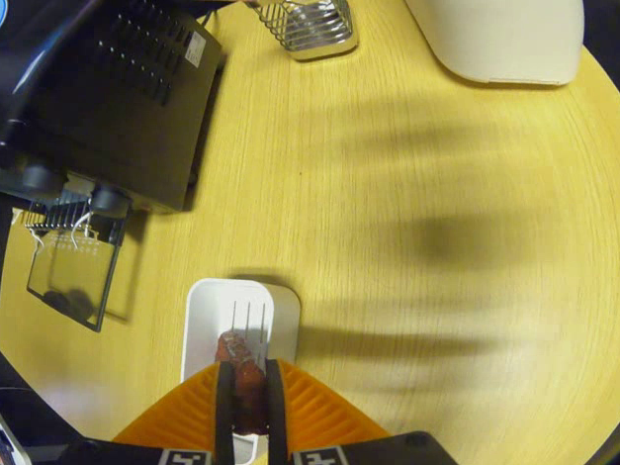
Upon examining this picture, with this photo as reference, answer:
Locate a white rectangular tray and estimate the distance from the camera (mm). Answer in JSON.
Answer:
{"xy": [207, 321], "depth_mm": 230}

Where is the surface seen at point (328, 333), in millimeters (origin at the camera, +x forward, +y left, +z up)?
(227, -16, -84)

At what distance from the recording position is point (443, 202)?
21.4 cm

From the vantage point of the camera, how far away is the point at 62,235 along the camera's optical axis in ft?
1.231

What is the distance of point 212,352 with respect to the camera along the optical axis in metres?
0.231

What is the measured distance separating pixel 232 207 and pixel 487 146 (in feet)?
0.718

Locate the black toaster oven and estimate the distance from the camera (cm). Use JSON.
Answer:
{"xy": [118, 93], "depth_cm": 20.2}

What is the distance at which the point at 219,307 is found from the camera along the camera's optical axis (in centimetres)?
24.0

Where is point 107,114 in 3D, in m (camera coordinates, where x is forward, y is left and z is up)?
(0.196, 0.149, 0.106)

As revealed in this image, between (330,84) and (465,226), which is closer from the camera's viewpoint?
(465,226)

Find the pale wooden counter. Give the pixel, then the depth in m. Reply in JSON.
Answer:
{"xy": [444, 261], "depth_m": 0.205}

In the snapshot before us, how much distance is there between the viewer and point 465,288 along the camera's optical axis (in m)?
0.196

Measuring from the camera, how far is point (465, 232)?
204 millimetres

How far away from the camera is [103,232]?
29.8cm

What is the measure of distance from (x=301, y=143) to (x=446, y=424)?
0.278 metres

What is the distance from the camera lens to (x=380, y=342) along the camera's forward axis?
21.0 cm

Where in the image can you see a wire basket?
[308,14]

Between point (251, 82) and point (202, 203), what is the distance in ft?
0.529

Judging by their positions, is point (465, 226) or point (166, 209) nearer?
point (465, 226)

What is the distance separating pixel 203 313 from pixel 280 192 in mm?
127
